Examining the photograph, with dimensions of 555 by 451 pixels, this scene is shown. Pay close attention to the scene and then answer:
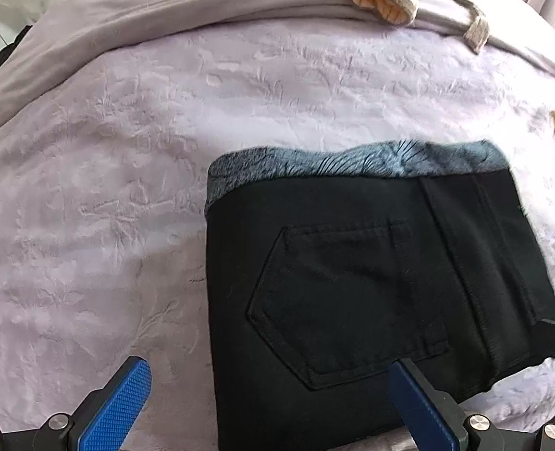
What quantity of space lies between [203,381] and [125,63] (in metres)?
0.356

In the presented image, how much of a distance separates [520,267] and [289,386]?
6.34 inches

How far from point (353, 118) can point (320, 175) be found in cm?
13.0

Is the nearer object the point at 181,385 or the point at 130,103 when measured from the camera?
the point at 181,385

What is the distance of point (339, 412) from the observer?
11.1 centimetres

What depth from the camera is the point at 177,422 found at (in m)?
0.144

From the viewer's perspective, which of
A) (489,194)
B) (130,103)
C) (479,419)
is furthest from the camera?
(130,103)

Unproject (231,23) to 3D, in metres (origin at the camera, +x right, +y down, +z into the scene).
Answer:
(-0.057, -0.277, 0.329)

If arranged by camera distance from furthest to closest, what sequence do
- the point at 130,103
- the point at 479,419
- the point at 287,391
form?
the point at 130,103 → the point at 287,391 → the point at 479,419

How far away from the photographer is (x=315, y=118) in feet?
0.831

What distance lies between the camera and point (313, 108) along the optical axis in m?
0.258

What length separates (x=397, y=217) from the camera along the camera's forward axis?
16.2 cm

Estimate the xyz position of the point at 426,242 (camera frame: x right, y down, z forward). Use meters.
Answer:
(0.086, 0.007, 0.155)

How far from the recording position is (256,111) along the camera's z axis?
0.837 feet

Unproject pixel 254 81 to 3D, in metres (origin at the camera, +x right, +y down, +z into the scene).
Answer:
(-0.021, -0.145, 0.272)

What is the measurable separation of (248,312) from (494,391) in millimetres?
190

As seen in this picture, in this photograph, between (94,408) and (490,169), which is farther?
(490,169)

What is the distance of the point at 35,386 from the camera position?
5.90 inches

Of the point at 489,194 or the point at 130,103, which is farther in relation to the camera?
the point at 130,103

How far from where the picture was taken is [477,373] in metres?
0.114

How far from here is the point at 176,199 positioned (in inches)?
8.55

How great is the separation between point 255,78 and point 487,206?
23.7cm

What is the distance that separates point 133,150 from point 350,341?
0.233 meters
